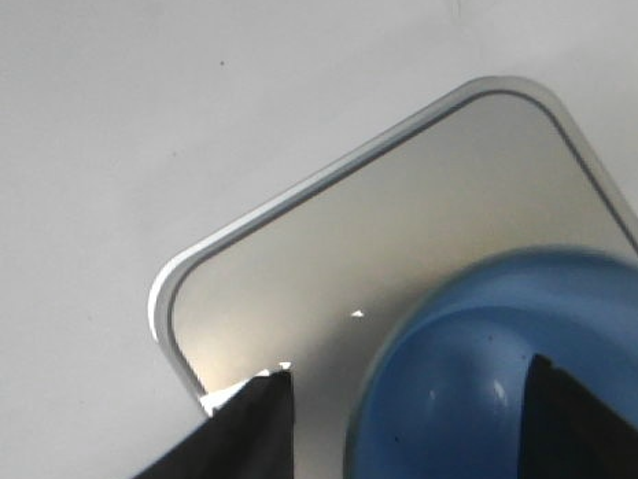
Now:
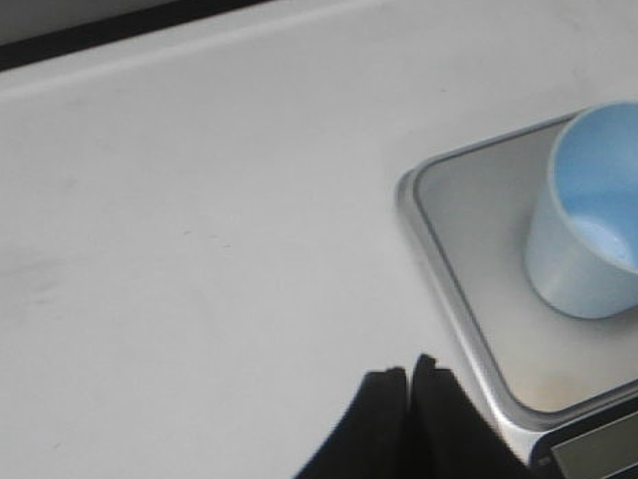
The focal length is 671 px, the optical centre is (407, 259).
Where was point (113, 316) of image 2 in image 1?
out of view
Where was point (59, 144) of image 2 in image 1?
out of view
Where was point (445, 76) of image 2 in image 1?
[223, 31]
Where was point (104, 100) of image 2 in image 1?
out of view
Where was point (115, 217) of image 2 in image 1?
out of view
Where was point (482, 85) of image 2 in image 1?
[289, 39]
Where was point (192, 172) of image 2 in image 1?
out of view
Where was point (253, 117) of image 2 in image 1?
out of view
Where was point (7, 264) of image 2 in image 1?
out of view
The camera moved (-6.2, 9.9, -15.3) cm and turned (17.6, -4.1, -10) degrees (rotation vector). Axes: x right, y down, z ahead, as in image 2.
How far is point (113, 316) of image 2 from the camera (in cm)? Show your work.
Match in image 1: out of view, so can't triangulate
Estimated depth ≈ 33.8 cm
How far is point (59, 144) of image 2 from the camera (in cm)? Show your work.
Match in image 1: out of view, so can't triangulate
Estimated depth ≈ 37.3 cm
